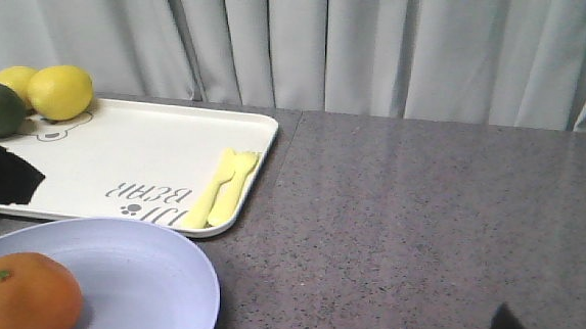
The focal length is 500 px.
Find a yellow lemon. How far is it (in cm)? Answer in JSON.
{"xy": [59, 91], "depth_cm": 62.6}
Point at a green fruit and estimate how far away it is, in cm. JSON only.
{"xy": [3, 107], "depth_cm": 58.6}
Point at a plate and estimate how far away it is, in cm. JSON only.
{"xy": [148, 281], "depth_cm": 41.7}
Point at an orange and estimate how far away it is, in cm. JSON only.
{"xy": [33, 300], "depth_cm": 33.2}
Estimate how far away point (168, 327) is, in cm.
37.9
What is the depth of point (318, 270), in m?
0.441
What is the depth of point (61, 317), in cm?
34.7
